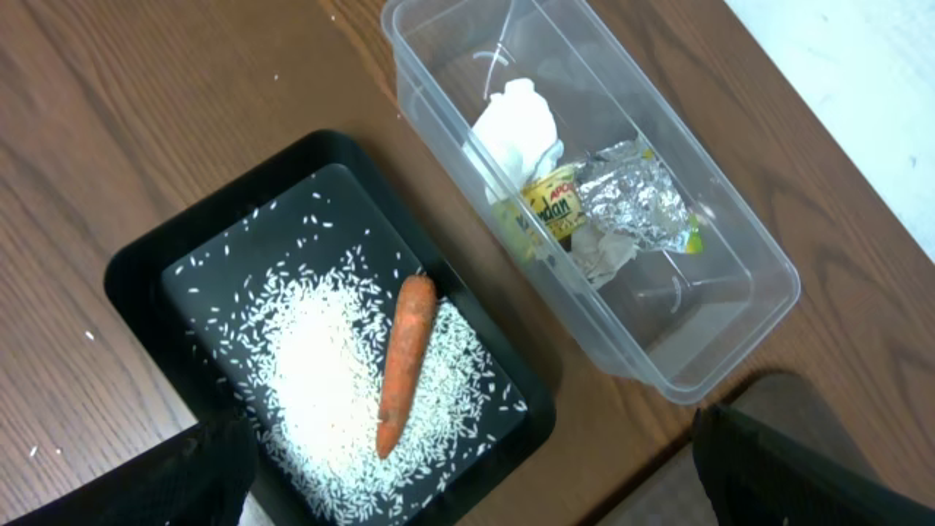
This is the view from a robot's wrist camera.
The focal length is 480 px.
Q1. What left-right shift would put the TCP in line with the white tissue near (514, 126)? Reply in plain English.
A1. The horizontal offset in the image from the tool tip to the white tissue near (514, 126) is 3.5 centimeters to the right.

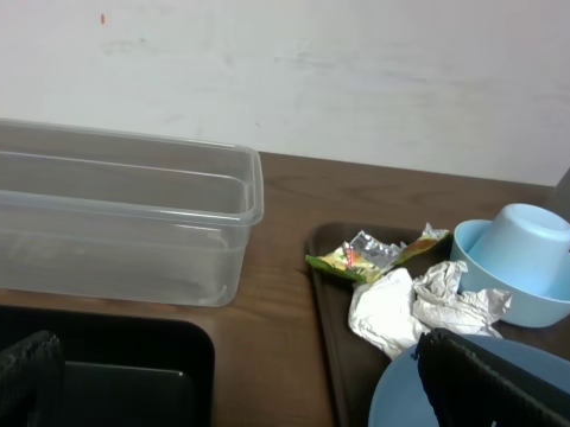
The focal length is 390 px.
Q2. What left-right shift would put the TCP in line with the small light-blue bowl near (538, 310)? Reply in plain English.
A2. The horizontal offset in the image from the tool tip to the small light-blue bowl near (538, 310) is 25.2 centimeters to the right.

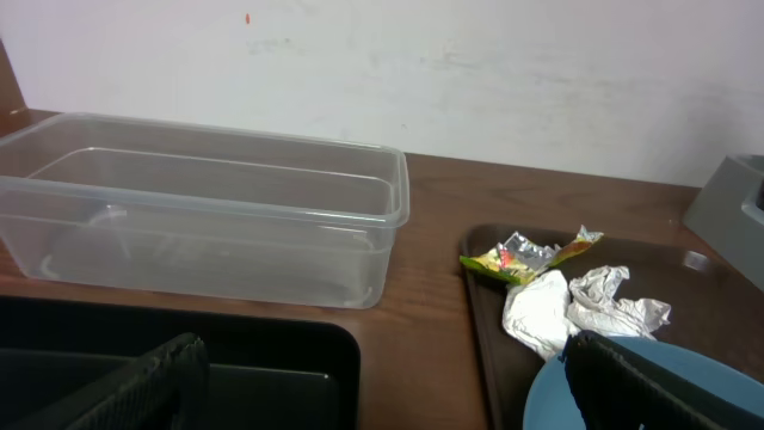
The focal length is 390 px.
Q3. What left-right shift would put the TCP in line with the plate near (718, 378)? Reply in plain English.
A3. The horizontal offset in the image from the tool tip to the plate near (718, 378) is 21.4 centimeters to the right.

